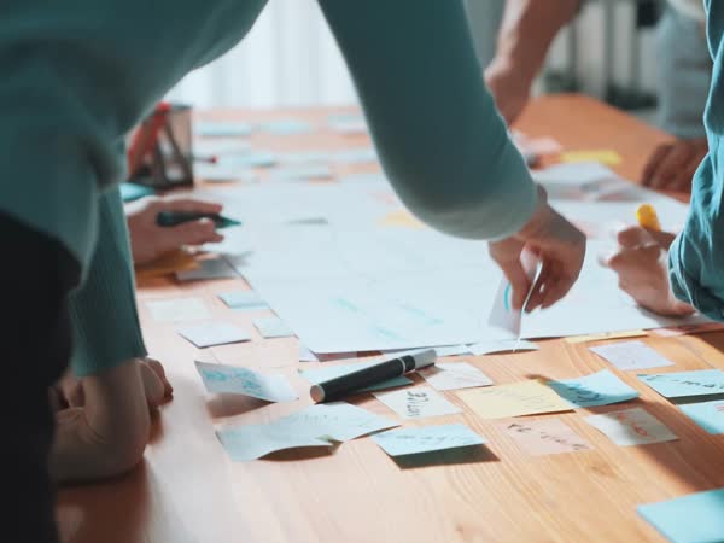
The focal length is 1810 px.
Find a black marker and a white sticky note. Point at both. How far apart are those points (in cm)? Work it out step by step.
Black marker: pixel (371, 375), depth ≈ 141.8 cm
White sticky note: pixel (245, 383), depth ≈ 141.4 cm
Offset across the image ≈ 9.8 cm
Depth offset = 141.8 - 141.4 = 0.4 cm
Distance = √(offset across the image² + depth offset²) = √(9.8² + 0.4²) = 9.8 cm
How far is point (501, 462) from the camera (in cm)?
129.7
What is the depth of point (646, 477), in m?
1.279
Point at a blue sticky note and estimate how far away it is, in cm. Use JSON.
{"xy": [714, 520], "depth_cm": 121.4}
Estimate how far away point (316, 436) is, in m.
1.326
